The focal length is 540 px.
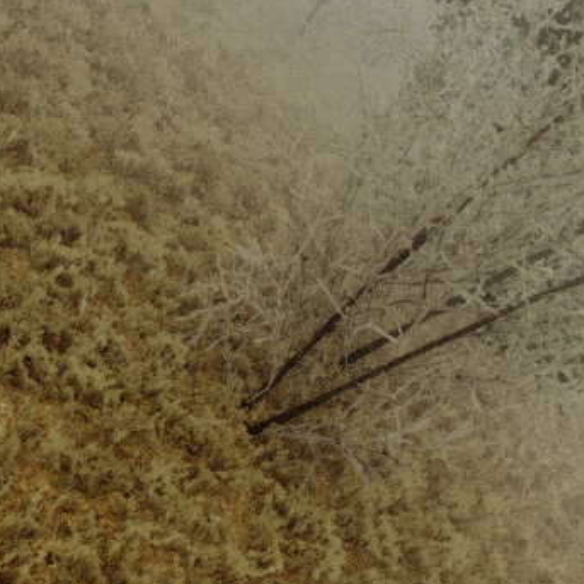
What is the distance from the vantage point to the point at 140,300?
7520mm

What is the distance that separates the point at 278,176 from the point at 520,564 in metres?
8.78

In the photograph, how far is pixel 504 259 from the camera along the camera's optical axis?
4.72 meters

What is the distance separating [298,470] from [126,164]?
17.9 ft

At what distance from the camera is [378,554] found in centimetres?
637

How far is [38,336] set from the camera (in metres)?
5.93

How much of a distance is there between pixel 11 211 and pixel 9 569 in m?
4.03

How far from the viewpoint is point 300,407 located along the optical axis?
6.64 m

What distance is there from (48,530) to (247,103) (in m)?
10.9

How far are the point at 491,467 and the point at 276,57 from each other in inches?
559

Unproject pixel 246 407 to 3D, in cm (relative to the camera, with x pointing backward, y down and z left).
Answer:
(-699, 151, 56)

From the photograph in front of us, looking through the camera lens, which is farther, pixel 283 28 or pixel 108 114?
pixel 283 28

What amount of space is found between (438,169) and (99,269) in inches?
185

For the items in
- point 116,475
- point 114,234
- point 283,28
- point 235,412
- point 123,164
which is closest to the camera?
point 116,475

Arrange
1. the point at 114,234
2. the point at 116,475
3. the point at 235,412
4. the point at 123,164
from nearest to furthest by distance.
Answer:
the point at 116,475, the point at 235,412, the point at 114,234, the point at 123,164

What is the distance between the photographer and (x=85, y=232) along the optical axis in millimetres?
7358

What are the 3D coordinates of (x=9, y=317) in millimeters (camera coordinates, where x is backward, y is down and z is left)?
(-5766, 285, 2798)

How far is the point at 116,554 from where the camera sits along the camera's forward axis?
5093 millimetres

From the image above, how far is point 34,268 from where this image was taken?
687 centimetres

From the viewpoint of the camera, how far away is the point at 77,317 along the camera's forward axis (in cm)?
669

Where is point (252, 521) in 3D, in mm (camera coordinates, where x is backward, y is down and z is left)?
(-5873, 2541, 412)

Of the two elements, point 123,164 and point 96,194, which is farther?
point 123,164

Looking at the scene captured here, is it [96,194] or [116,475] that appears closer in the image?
[116,475]
